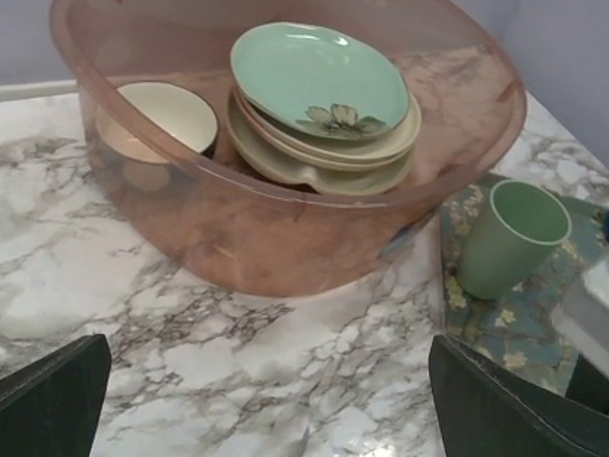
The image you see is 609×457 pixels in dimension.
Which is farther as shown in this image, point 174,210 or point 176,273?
point 176,273

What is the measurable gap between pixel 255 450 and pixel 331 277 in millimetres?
163

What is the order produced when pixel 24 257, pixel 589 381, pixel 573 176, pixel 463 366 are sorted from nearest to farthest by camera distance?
pixel 463 366 → pixel 589 381 → pixel 24 257 → pixel 573 176

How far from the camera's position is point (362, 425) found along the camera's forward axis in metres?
0.458

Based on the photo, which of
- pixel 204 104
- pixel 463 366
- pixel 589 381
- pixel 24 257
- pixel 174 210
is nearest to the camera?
pixel 463 366

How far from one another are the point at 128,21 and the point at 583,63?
66.5 centimetres

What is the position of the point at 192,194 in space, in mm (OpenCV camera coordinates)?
(-80, -24, 409)

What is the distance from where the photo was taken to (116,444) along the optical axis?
15.57 inches

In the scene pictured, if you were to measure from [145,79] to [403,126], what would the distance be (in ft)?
0.901

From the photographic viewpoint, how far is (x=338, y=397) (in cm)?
46.8

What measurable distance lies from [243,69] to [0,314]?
332mm

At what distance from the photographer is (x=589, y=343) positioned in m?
0.189

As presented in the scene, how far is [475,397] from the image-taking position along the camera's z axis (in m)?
0.112

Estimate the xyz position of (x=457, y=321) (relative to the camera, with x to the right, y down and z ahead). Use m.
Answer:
(0.148, 0.090, 0.552)

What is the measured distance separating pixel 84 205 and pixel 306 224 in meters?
0.237

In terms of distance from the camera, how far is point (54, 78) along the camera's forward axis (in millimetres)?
630

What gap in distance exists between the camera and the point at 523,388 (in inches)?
4.03

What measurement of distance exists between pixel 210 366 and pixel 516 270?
290mm

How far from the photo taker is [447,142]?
63.5 cm

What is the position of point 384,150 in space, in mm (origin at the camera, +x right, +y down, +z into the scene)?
(82, -80, 602)

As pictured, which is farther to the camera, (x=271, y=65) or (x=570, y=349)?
(x=271, y=65)

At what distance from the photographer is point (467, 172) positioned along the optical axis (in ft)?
1.491
